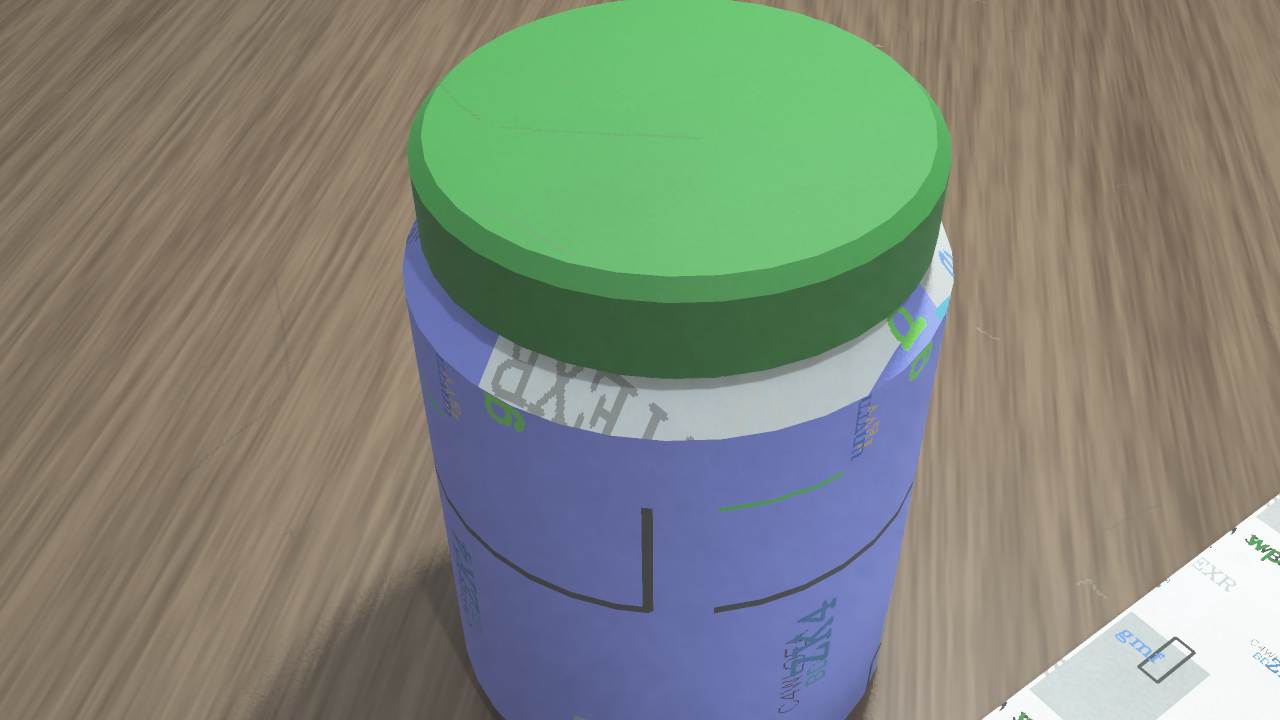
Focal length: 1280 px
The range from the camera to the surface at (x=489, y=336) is 154 millimeters.
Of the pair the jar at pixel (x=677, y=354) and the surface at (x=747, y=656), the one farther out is the surface at (x=747, y=656).
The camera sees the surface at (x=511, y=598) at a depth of 180 millimeters.
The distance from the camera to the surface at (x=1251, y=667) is 209 millimeters.
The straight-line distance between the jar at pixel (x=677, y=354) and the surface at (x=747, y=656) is 56 millimeters.
